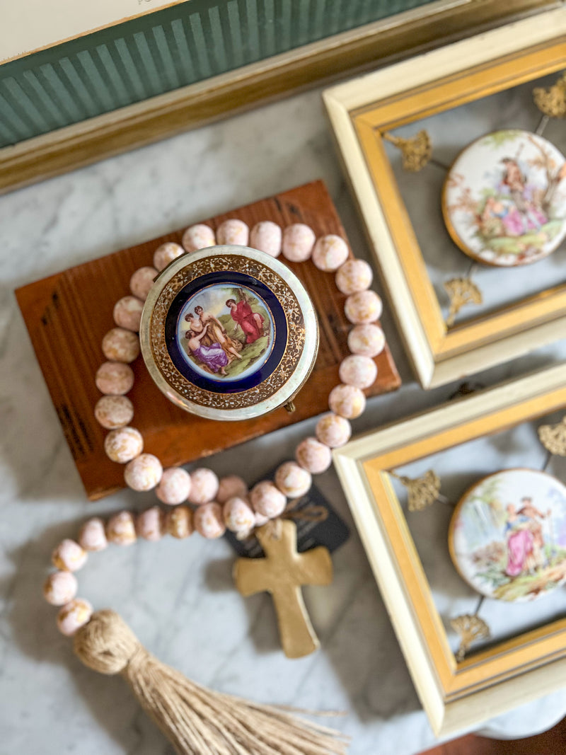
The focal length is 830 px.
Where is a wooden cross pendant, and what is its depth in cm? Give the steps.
Position in the image: (285, 583)
Opposite edges: (272, 522), (302, 655)
Size in the image = sqrt((302 - 272)**2 + (655 - 522)**2) = 136 px
Physical size ~ 6.8 cm
Depth = focal length * physical size / size in the image = 830 * 6.8 / 136 = 41.5 cm
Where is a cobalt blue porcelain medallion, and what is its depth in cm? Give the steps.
Position in the image: (228, 332)
Opposite edges: (148, 294), (308, 371)
Size in the image = sqrt((308 - 148)**2 + (371 - 294)**2) = 178 px
Physical size ~ 7.0 cm
Depth = focal length * physical size / size in the image = 830 * 7.0 / 178 = 32.6 cm
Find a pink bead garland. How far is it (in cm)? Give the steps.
Position in the image: (204, 482)
Opposite edges: (59, 627), (346, 246)
Size in the image = sqrt((346 - 59)**2 + (627 - 246)**2) = 477 px
Physical size ~ 22.8 cm
Depth = focal length * physical size / size in the image = 830 * 22.8 / 477 = 39.7 cm
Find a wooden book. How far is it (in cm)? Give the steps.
Position in the image: (160, 423)
Opposite edges: (49, 386), (342, 296)
Size in the image = sqrt((342 - 49)**2 + (386 - 296)**2) = 307 px
Physical size ~ 14.8 cm
Depth = focal length * physical size / size in the image = 830 * 14.8 / 307 = 40.0 cm
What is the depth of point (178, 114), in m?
0.413
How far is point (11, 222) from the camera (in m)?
0.428
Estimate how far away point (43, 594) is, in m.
0.429
